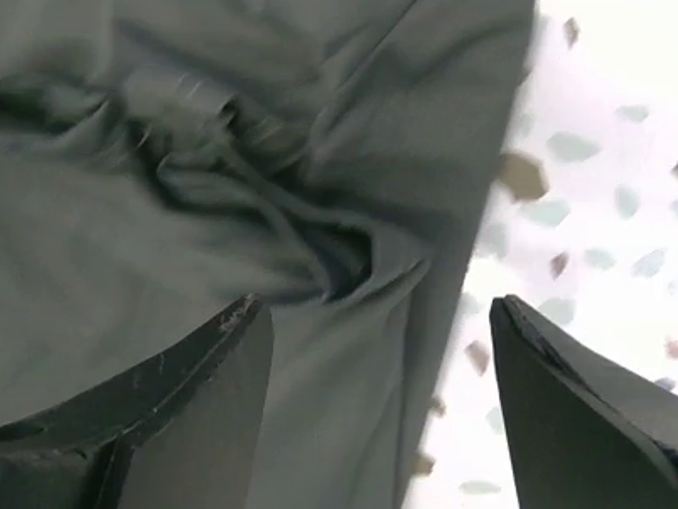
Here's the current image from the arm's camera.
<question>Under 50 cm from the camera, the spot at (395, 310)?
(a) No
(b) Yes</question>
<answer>b</answer>
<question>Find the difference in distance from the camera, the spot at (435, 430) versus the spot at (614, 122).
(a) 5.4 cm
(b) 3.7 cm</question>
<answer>a</answer>
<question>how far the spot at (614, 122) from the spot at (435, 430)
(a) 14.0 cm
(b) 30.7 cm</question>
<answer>a</answer>
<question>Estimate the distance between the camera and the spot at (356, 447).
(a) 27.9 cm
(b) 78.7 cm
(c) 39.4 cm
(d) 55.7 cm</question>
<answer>a</answer>
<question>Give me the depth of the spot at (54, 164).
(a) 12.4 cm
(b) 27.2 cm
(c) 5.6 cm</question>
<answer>b</answer>
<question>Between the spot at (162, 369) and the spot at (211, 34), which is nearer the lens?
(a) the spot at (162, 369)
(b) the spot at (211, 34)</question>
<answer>a</answer>
